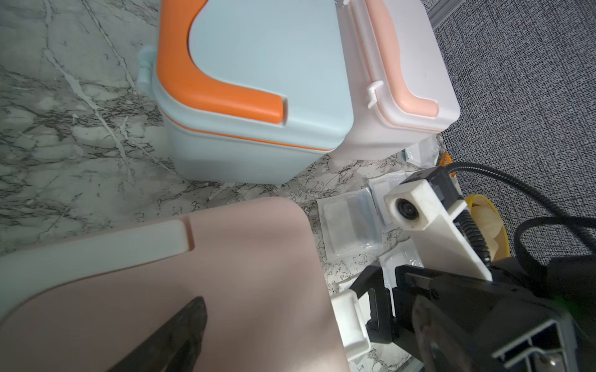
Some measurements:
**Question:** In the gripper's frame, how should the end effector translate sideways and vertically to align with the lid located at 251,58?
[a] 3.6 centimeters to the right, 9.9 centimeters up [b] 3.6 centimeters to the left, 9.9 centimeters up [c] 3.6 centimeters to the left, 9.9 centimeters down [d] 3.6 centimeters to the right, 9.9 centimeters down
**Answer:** b

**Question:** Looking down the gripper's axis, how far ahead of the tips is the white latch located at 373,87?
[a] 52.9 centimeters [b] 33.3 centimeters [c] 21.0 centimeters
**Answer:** c

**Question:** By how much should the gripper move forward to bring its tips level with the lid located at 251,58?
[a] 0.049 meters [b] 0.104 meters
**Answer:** b

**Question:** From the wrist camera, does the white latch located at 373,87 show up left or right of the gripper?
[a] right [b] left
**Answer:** a

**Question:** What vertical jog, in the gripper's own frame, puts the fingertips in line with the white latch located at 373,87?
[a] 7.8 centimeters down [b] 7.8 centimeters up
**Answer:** b

